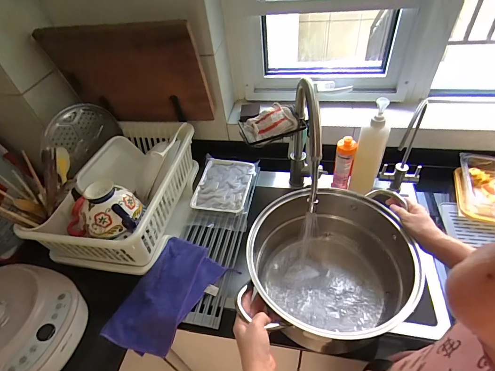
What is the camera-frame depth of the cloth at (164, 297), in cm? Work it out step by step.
Edges: (204, 247), (127, 349)
Actual size across the line of sight ≈ 30.4 cm
Apparent size = √((204 - 127)² + (349 - 247)²) = 128 px
Focal length ≈ 300 px
Distance from the camera = focal length · actual size / apparent size = 300 · 30.4 / 128 = 71.2 cm
